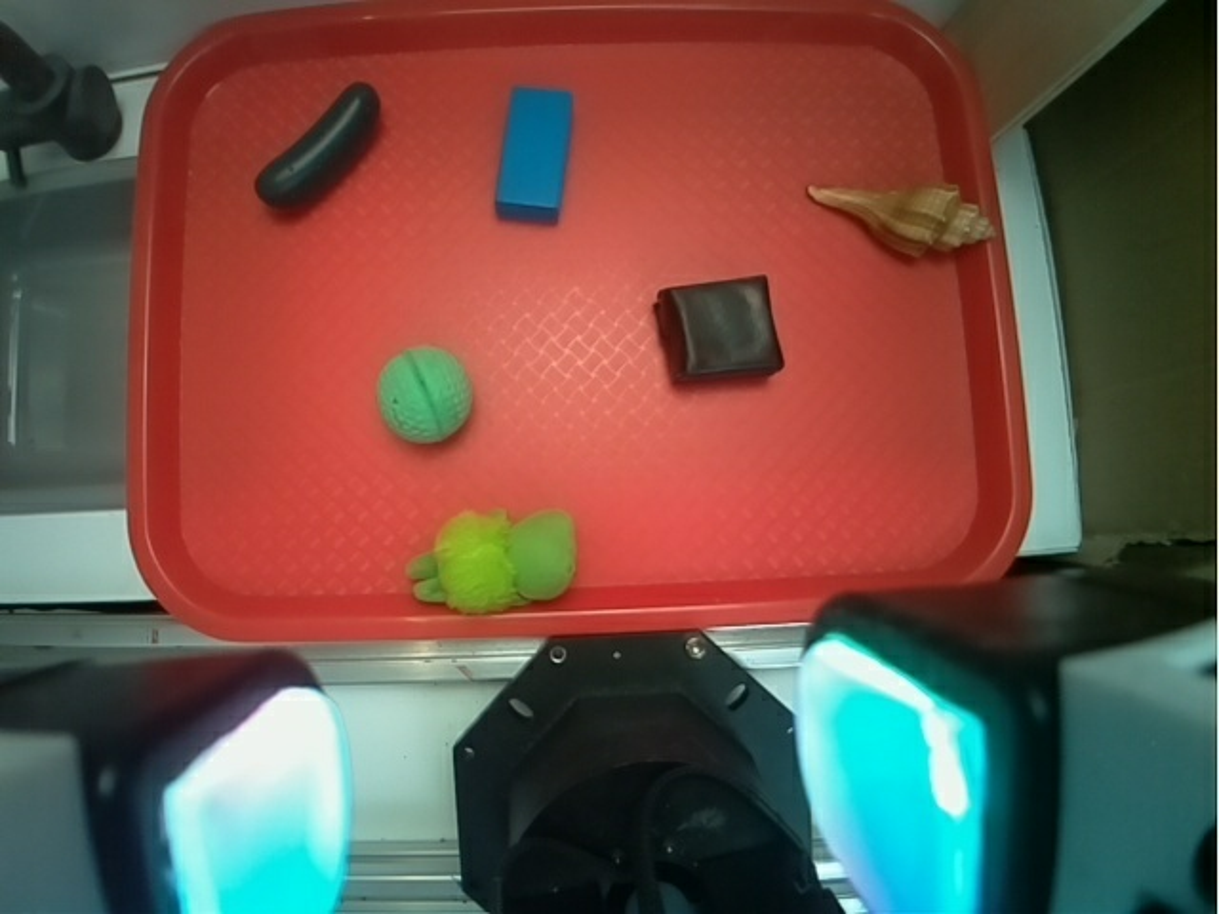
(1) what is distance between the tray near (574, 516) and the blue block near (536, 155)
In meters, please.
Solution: 0.165 metres
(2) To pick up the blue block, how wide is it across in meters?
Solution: 0.029 metres
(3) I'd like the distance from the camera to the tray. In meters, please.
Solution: 0.286 metres
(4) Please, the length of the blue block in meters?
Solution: 0.063 metres
